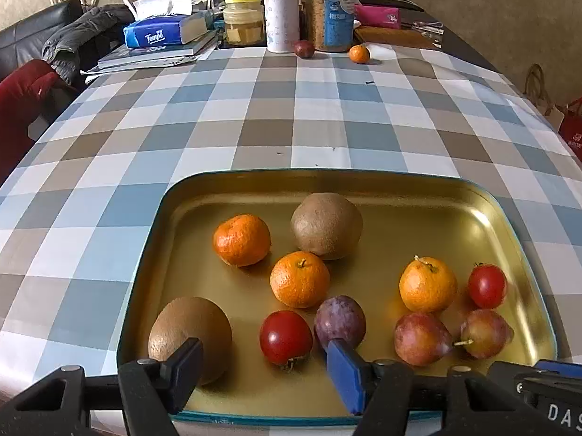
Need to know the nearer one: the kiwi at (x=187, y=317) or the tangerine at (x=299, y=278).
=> Looks like the kiwi.
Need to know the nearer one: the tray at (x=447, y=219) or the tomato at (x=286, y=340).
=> Looks like the tomato.
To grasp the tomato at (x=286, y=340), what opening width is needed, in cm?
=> I'd put it at 3 cm.
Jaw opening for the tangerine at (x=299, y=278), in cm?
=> About 4 cm, judging by the image.
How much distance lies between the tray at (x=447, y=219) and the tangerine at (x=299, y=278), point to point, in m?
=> Best guess: 0.18 m.
